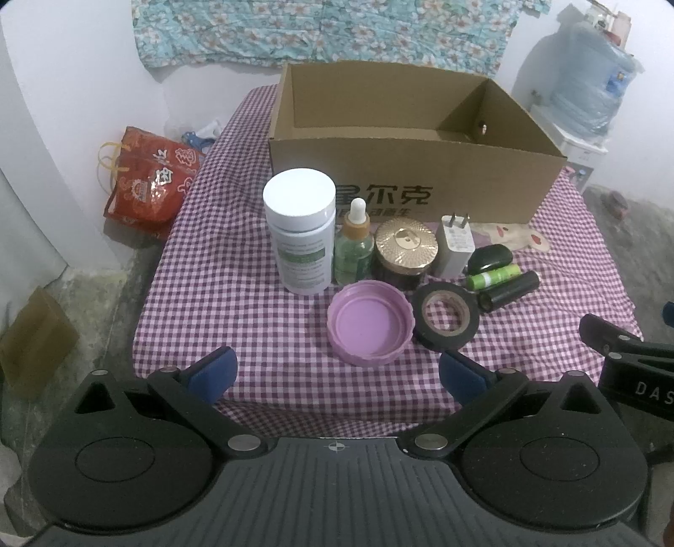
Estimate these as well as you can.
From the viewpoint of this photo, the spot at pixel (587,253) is 32.5 cm away.
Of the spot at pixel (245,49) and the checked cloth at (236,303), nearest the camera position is the checked cloth at (236,303).
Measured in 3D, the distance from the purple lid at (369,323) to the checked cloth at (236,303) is 12.0 cm.
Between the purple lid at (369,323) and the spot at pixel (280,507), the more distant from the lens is the purple lid at (369,323).
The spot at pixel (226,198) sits 35.1 cm from the camera.
